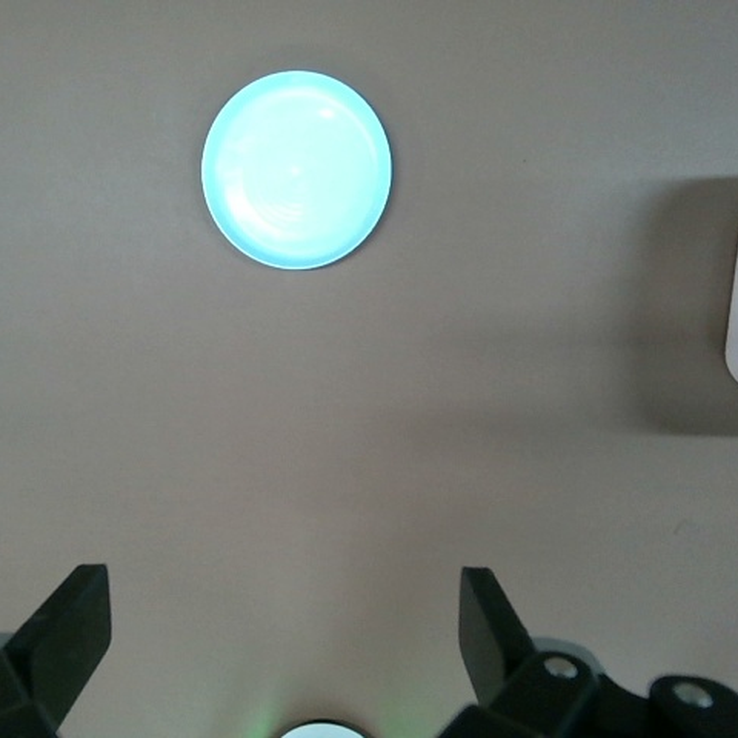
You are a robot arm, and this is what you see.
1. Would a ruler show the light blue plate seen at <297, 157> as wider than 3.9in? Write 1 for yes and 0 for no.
1
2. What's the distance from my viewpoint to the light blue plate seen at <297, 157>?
Looks like 23.1in.
